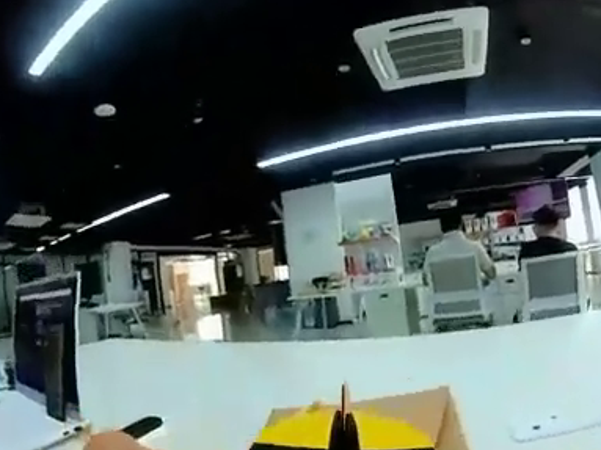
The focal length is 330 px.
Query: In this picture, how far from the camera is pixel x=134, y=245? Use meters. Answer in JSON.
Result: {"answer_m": 4.96}
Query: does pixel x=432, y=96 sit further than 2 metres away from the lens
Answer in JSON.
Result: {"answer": true}
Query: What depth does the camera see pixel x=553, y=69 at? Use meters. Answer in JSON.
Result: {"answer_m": 2.18}
